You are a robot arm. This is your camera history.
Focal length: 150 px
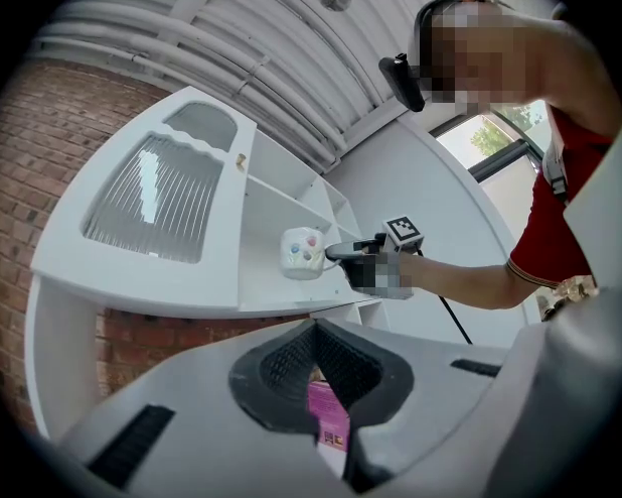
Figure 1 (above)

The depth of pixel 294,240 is 30.1 cm.
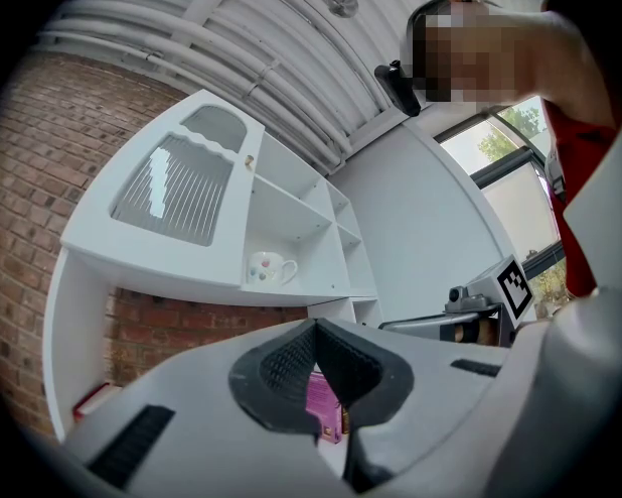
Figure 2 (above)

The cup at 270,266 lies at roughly 35.3 cm from the camera.
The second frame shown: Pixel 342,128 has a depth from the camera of 140.7 cm.
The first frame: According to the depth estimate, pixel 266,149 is 57.8 cm from the camera.
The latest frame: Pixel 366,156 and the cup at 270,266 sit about 161.8 cm from each other.
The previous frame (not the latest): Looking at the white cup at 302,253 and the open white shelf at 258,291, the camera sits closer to the white cup.
